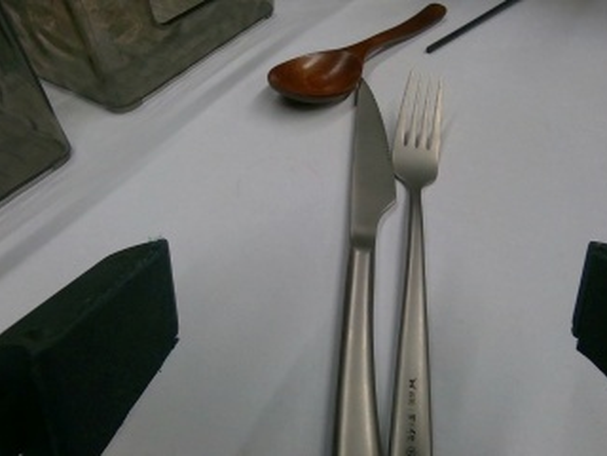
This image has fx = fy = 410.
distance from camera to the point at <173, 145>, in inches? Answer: 8.3 inches
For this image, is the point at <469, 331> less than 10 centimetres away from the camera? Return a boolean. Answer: false
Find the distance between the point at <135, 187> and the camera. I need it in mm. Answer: 192 millimetres
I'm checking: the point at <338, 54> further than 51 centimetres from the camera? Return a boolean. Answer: false
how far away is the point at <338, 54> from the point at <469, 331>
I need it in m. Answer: 0.172 metres
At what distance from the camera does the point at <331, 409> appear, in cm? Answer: 13.1 centimetres
